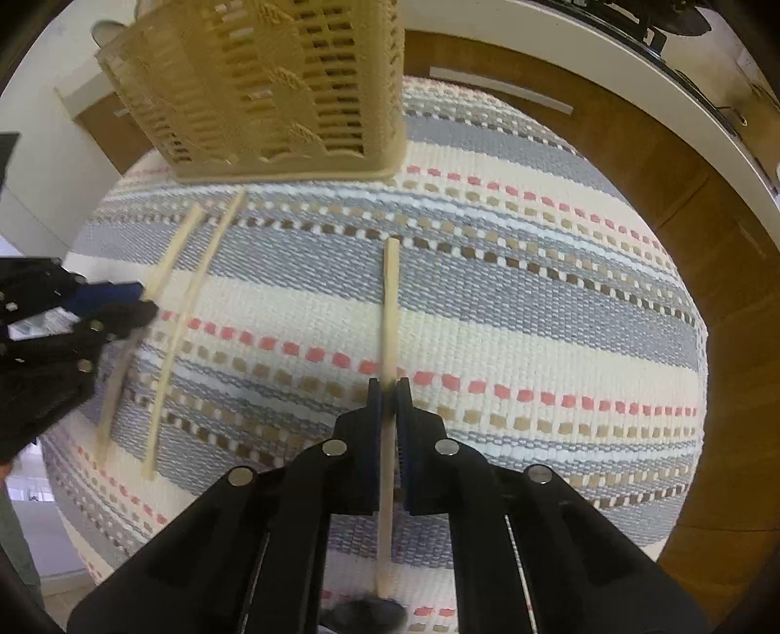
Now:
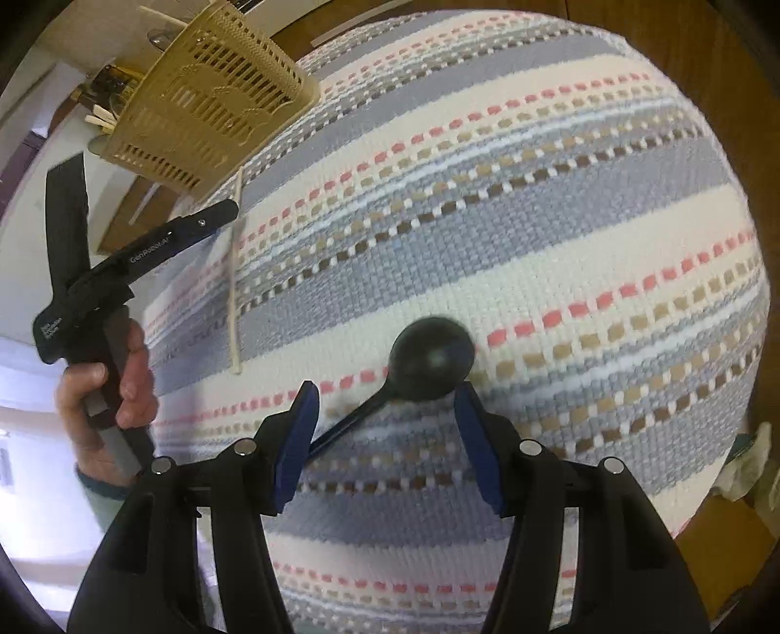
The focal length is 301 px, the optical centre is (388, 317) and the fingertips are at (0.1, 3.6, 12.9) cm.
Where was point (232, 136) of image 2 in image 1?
[259, 140]
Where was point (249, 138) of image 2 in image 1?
[278, 159]
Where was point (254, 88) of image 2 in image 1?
[333, 106]
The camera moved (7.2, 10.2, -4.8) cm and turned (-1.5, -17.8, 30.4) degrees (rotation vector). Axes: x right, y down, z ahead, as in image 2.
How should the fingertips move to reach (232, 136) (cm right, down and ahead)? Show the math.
Same point in image 1: (259, 140)
Lens distortion: too large to triangulate
Depth ~ 21.5 cm
Right of the camera ~ -14.5 cm
Down from the camera ~ -16.9 cm
Offset = (right, down, depth) - fingertips = (-14.5, -16.9, 21.5) - (0.1, 3.6, 12.9) = (-14.6, -20.5, 8.6) cm
Between the fingers? no
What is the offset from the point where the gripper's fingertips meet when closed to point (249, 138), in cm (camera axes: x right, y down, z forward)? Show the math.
Same point in image 1: (278, 159)
Lens distortion: too large to triangulate
Depth ~ 22.4 cm
Right of the camera ~ -13.1 cm
Down from the camera ~ -16.9 cm
Offset = (right, down, depth) - fingertips = (-13.1, -16.9, 22.4) - (0.1, 3.6, 12.9) = (-13.2, -20.5, 9.5) cm
Between the fingers? no
